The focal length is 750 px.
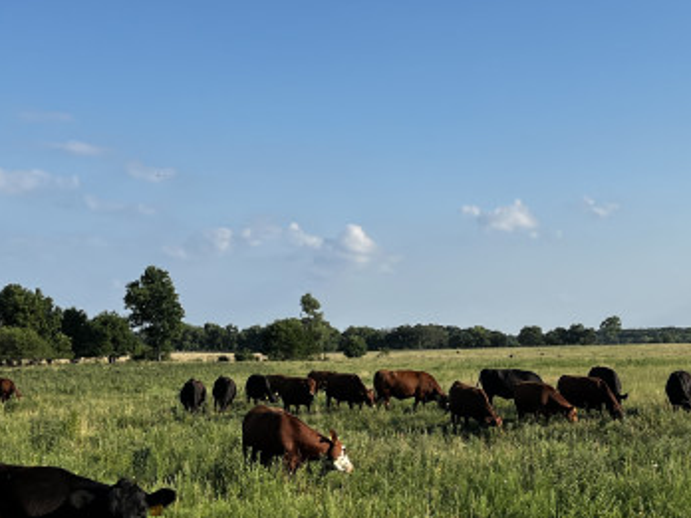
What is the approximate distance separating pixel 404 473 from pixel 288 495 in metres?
2.22

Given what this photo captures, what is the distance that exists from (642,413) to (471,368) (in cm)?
2991

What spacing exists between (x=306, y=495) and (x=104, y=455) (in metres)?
5.40

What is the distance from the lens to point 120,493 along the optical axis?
5426 millimetres

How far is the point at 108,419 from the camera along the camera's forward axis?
66.2ft

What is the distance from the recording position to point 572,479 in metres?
9.38

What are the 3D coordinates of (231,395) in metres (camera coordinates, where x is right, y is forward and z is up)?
(-3.57, 25.51, -4.55)

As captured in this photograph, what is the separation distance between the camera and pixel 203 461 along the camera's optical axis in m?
12.4

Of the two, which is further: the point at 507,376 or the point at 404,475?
the point at 507,376

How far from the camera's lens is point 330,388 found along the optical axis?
2336 cm

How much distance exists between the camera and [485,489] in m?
9.35

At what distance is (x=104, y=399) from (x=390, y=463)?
19155mm

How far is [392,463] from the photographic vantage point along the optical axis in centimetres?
1189

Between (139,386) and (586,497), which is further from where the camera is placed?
(139,386)

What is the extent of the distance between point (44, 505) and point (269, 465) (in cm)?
661

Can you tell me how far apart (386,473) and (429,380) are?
13122mm

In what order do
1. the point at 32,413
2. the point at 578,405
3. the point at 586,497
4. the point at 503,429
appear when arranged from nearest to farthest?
the point at 586,497 → the point at 503,429 → the point at 578,405 → the point at 32,413

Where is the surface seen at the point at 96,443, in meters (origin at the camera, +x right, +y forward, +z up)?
(-4.60, 15.12, -3.54)

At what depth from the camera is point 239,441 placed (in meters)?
15.0

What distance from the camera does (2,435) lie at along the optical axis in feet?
56.1

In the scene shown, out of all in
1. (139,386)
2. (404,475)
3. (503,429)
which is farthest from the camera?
(139,386)

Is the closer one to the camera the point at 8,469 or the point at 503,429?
the point at 8,469

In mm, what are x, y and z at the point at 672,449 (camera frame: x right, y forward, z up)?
(5515, 11838, -3221)
